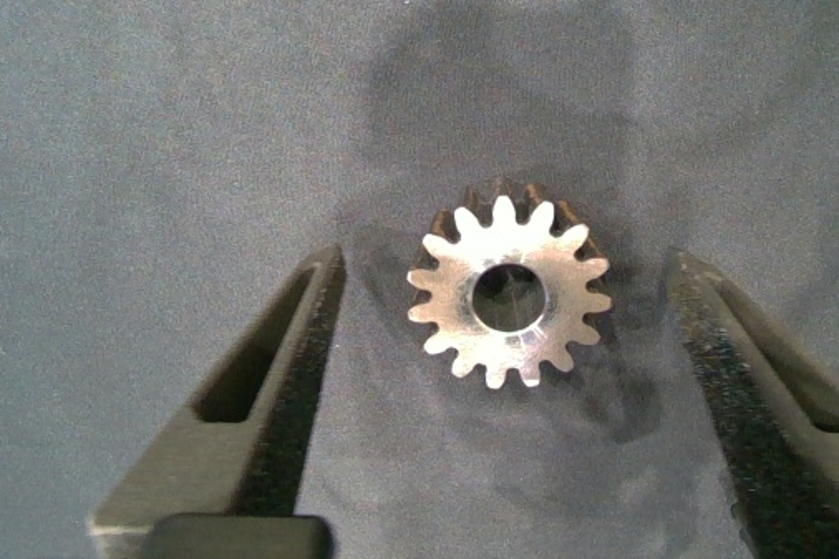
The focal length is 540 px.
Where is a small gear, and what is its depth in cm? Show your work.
Position in the image: (498, 317)
Endpoints: (435, 220), (565, 343)
Size in pixels = √((565 - 435)² + (343 - 220)²) = 179 px
True size ≈ 3.9 cm
Depth = focal length × true size / size in pixels = 540 × 3.9 / 179 = 11.8 cm
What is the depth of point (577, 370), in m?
0.145
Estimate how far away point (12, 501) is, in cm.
16.9
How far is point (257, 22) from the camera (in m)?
0.119
